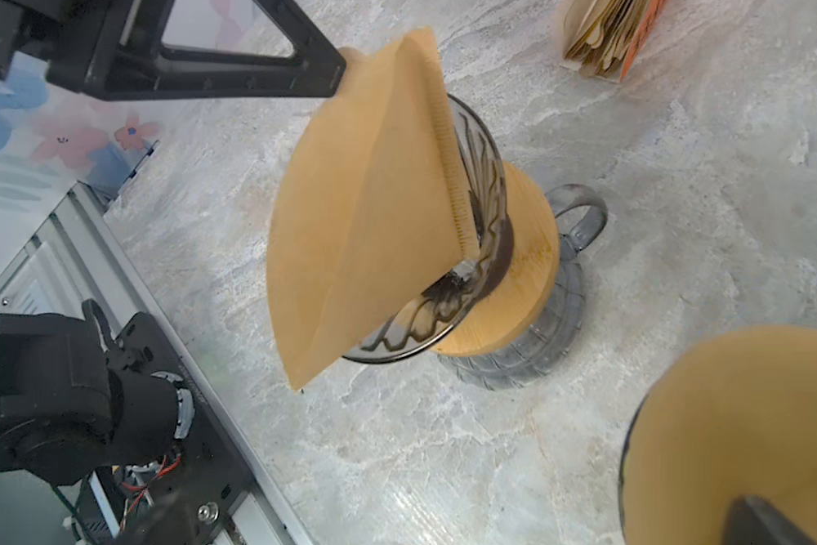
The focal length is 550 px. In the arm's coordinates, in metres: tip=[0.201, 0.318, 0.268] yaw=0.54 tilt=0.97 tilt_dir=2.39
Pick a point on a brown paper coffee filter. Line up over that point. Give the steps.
Brown paper coffee filter: at (364, 198)
Going straight down, the gripper lands at: (624, 501)
Offset right in the picture ≈ -0.048 m
Offset up in the picture ≈ 0.088 m
Picture right, in the arm's axes = (cos(yaw), sin(yaw)) = (cos(0.54), sin(0.54)) = (0.858, 0.514)
Picture up, in the arm's axes = (-sin(yaw), cos(yaw)) = (-0.514, 0.858)
Move = offset right × picture right + offset up × picture up = -0.048 × (0.858, 0.514) + 0.088 × (-0.514, 0.858) = (-0.086, 0.051) m
New position = tip + move = (0.201, 0.318) + (-0.086, 0.051) = (0.115, 0.369) m
Length of the move = √((-0.086)² + 0.051²) = 0.100 m
Lined up to begin with (within 0.02 m)? 0.100 ≥ 0.02, so no
